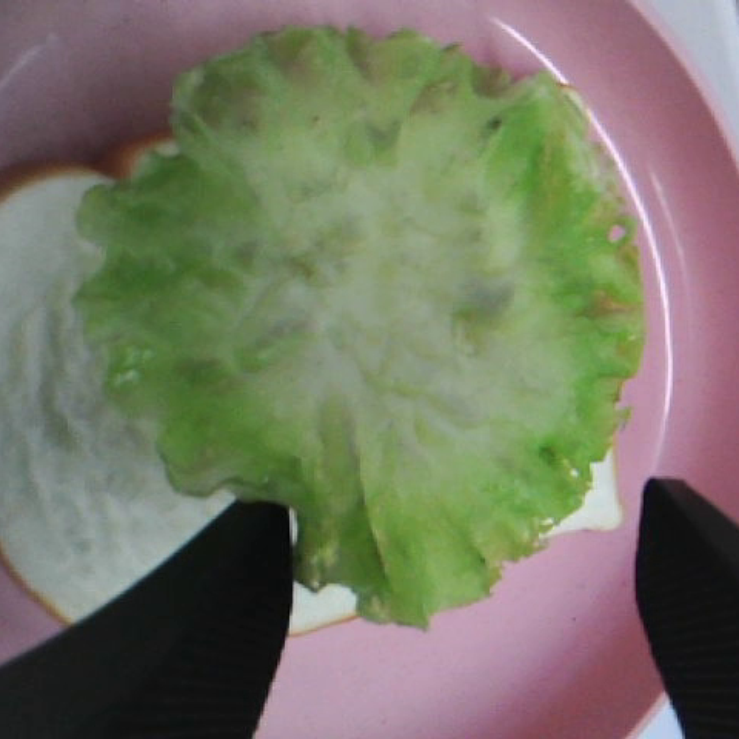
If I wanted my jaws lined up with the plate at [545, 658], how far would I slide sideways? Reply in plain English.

I'd say 2.3 cm to the right.

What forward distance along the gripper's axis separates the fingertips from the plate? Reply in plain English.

I'd say 5.4 cm.

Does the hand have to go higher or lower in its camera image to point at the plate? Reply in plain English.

Shift down, then it points at the plate.

